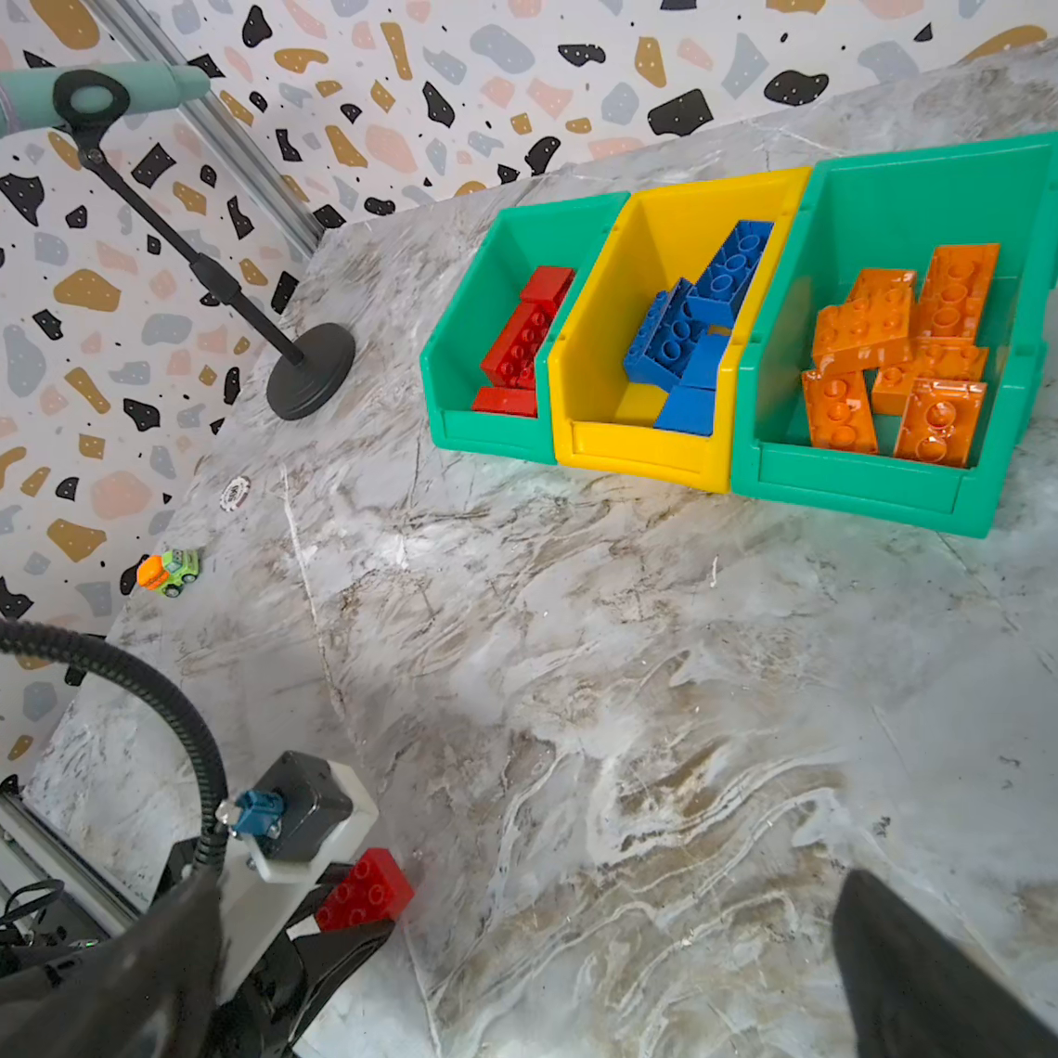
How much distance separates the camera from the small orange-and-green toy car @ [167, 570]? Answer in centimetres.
60.8 centimetres.

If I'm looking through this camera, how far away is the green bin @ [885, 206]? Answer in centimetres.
35.2 centimetres.

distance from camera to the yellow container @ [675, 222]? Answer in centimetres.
42.6 centimetres.

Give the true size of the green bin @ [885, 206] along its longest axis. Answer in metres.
0.184 metres.

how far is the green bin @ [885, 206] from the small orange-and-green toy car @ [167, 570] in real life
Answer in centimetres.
64.3 centimetres.

